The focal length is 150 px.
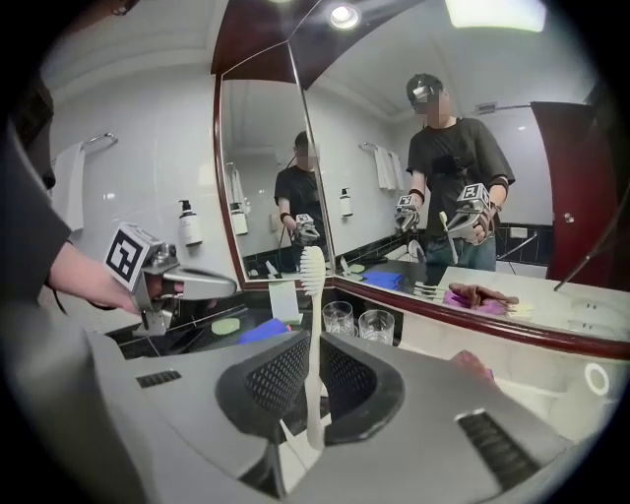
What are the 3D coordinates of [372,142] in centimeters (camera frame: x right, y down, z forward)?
(48.3, -98.3, 106.4)

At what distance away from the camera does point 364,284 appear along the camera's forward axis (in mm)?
374

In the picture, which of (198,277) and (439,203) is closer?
(198,277)

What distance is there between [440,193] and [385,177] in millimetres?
577

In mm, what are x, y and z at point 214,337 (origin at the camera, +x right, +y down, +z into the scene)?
(-365, 292, 424)

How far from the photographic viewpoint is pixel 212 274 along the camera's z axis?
0.228m

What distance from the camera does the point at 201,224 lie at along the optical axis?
46.3 cm

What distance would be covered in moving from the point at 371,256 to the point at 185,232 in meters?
1.116

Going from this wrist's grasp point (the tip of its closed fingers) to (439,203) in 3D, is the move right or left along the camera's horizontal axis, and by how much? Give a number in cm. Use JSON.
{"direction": "right", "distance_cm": 64.3}

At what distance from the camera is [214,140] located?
1.447 feet

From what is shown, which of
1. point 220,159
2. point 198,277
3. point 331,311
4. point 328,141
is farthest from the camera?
point 328,141

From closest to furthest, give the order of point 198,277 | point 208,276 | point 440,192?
point 198,277
point 208,276
point 440,192

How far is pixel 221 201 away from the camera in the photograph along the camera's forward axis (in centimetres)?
49.5

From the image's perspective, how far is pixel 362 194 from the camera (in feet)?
3.249

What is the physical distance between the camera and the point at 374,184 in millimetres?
1076

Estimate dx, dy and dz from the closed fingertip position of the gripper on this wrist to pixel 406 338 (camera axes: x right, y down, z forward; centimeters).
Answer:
(22.0, 14.7, 19.0)

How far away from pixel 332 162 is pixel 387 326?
889mm

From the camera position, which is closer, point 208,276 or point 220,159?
point 208,276

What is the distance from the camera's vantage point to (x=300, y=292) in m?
0.511

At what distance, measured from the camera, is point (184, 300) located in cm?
17.4

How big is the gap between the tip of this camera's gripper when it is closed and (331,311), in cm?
29.7

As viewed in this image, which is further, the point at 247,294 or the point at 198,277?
the point at 247,294

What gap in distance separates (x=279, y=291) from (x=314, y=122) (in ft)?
3.167

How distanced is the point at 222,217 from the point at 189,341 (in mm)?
475

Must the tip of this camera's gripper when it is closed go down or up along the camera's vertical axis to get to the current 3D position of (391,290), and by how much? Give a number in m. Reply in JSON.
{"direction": "down", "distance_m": 0.031}

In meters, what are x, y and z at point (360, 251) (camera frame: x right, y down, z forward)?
(0.306, -0.024, 1.014)

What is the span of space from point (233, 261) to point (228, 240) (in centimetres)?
8.4
